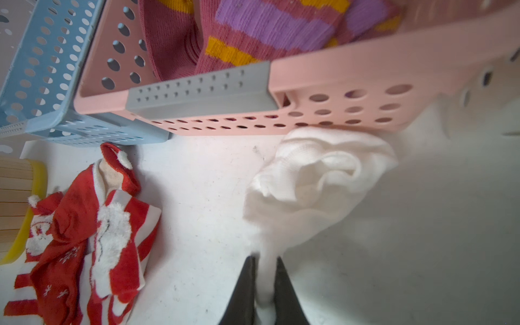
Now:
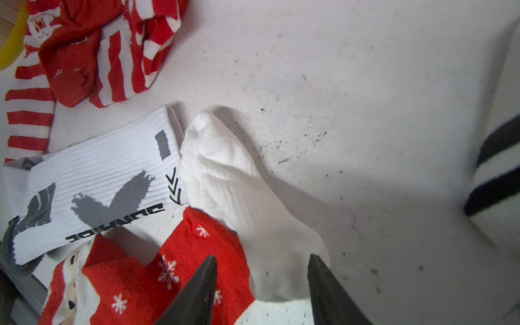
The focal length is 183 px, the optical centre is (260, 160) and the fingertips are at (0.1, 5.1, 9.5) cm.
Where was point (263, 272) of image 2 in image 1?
out of view
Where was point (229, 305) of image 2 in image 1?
out of view
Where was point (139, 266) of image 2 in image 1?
out of view
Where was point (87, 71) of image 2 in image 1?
[69, 301]
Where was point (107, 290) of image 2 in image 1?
out of view
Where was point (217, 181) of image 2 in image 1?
out of view
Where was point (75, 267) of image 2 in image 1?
out of view
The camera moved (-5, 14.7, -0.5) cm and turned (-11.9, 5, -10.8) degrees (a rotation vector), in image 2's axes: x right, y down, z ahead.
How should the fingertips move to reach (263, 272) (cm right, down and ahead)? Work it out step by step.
Same point in image 1: out of view, so can't triangulate
Estimated depth ≈ 9.5 cm
Right of the camera ≈ 0.2 cm
Down from the camera ≈ 5.4 cm
From the fingertips = (right, down, depth) - fingertips = (0.2, 5.4, 9.5) - (0.1, 5.1, 9.5) = (0.1, 0.3, 0.0) cm
Between the fingers? yes
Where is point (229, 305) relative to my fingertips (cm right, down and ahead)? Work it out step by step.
Same point in image 1: out of view, so can't triangulate
Estimated depth ≈ 12.7 cm
Right of the camera ≈ -2.2 cm
Down from the camera ≈ 9.4 cm
From the fingertips = (right, down, depth) - fingertips = (-2.2, 9.4, 12.7) - (0.1, 5.1, 9.5) = (-2.3, 4.3, 3.2) cm
Between the fingers? no
